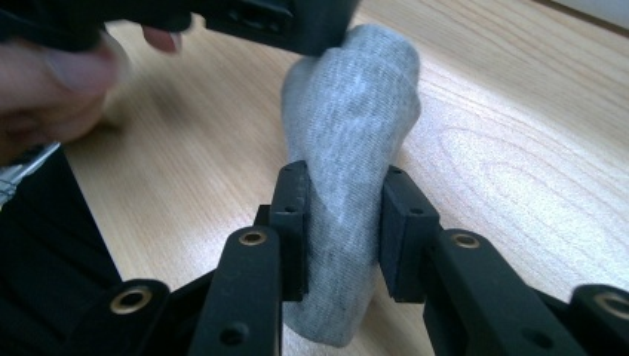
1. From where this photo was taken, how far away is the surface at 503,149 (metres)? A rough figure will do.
It's roughly 0.12 m from the lens.
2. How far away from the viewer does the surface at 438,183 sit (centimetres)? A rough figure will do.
It's about 12 cm away.
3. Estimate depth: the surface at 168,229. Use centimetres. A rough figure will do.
It's roughly 14 cm from the lens.
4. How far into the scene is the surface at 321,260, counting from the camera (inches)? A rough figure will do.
The surface at 321,260 sits about 3 in away.
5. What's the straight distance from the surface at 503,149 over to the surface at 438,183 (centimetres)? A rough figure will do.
I'd say 3 cm.
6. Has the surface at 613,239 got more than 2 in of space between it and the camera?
yes
